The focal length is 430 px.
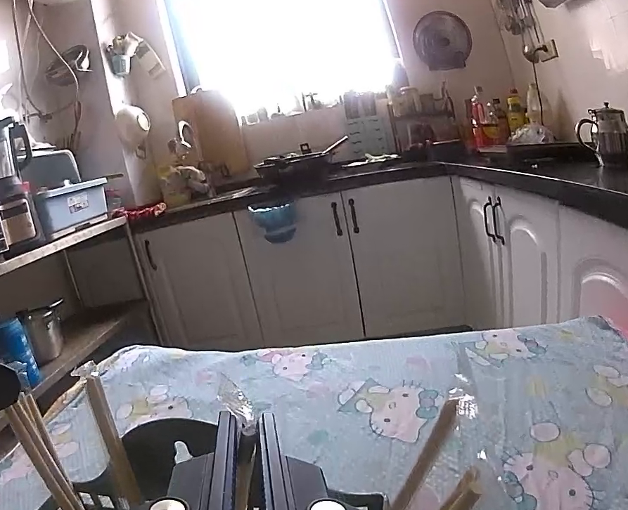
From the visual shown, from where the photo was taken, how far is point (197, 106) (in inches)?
80.68

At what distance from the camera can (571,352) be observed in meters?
0.453

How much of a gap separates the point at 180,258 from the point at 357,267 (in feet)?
2.296

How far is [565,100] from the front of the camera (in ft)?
4.765

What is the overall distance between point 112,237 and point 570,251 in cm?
160.8

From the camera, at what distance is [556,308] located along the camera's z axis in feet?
2.581

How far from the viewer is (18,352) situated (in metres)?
0.921

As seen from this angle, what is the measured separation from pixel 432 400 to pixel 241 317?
53.87 inches

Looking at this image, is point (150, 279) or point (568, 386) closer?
point (568, 386)

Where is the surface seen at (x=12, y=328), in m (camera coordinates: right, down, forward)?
(-0.786, 0.171, 0.921)

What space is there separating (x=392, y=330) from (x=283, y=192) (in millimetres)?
688

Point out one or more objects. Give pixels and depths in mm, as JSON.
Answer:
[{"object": "light blue cartoon-cat cloth", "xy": [566, 442], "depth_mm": 310}, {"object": "dark slotted holder", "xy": [102, 502], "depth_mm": 185}]

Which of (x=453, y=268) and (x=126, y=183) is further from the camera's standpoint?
(x=126, y=183)

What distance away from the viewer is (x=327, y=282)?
1.654m

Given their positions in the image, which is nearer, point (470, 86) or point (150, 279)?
point (150, 279)

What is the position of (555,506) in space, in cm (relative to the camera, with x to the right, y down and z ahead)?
(19.1, 17.4, 24.5)

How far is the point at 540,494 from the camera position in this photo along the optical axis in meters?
0.262

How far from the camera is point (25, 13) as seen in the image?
4.501 ft
